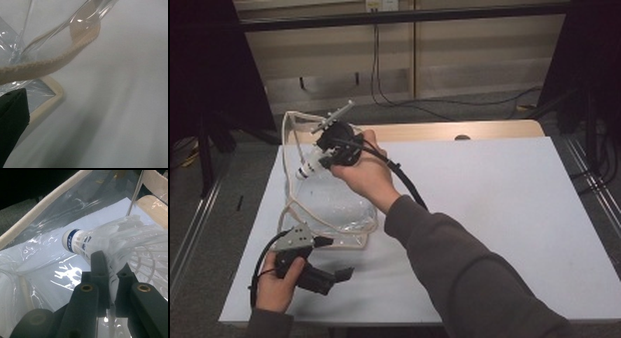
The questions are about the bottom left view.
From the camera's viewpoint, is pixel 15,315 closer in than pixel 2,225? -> yes
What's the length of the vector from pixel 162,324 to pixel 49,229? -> ~13.8 inches
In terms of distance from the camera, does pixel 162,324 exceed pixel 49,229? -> no
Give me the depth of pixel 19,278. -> ~11.8 inches
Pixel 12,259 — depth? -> ~13.0 inches
